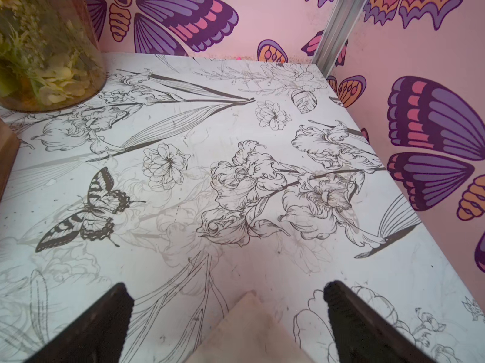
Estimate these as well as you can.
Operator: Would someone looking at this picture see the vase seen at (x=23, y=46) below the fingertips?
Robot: No.
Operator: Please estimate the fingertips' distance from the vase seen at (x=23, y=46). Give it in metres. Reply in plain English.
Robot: The distance separating the vase seen at (x=23, y=46) from the fingertips is 0.295 meters.
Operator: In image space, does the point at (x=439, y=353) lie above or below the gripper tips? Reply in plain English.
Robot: In the photo, the point at (x=439, y=353) is below the gripper tips.
